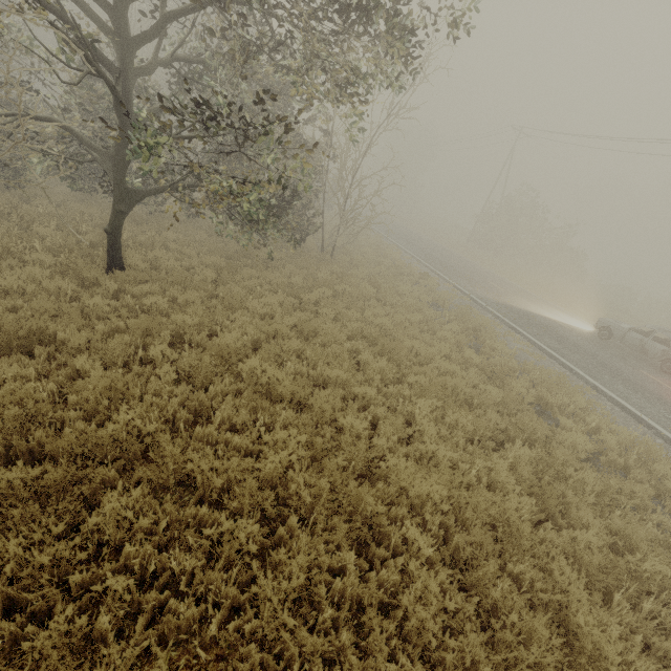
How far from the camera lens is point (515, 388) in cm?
816

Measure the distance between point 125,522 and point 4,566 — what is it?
0.90 metres

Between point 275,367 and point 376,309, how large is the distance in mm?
5008

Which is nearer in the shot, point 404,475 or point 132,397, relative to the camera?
point 404,475

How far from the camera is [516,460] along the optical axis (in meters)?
6.19

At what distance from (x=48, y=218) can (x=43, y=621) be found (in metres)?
11.4

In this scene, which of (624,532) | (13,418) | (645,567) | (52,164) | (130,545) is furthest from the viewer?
(52,164)

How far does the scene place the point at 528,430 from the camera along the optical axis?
7.02 meters

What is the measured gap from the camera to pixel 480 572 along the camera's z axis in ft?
12.1

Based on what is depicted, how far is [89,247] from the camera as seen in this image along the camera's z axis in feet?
32.7

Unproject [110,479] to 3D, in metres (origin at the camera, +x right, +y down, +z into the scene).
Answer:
(-2.73, 1.75, 4.08)

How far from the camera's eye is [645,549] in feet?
15.4

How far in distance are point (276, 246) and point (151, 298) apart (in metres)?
8.30

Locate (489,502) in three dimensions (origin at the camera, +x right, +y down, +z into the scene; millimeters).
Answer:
(2226, 2424, 4863)

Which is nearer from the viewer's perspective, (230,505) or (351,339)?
(230,505)

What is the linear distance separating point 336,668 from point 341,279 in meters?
11.0

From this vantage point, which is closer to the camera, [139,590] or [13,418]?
[139,590]

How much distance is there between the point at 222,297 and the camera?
9.23 meters

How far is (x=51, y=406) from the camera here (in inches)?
172

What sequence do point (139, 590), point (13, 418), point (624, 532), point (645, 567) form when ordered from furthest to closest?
point (624, 532)
point (645, 567)
point (13, 418)
point (139, 590)

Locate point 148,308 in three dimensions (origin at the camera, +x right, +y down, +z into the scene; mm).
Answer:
(-4510, -644, 8086)

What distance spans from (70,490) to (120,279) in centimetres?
590

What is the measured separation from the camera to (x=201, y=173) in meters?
6.38
